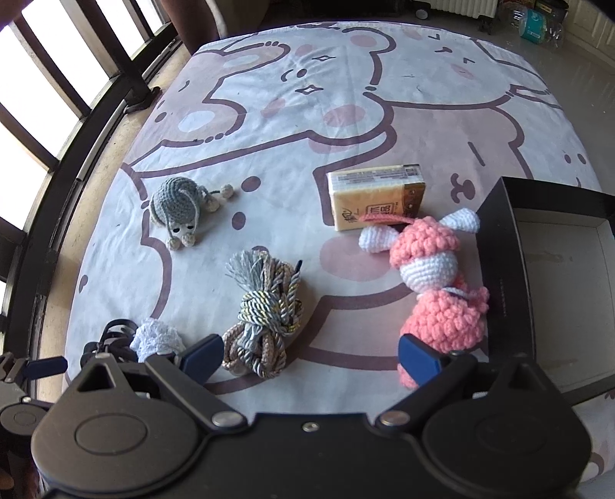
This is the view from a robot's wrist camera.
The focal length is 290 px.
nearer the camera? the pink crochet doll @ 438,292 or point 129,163 pink crochet doll @ 438,292
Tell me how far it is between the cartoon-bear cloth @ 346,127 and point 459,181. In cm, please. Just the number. 13.9
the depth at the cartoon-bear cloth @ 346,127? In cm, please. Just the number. 29.7
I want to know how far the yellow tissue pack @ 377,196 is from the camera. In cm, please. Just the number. 20.7
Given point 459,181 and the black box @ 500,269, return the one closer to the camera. black box @ 500,269
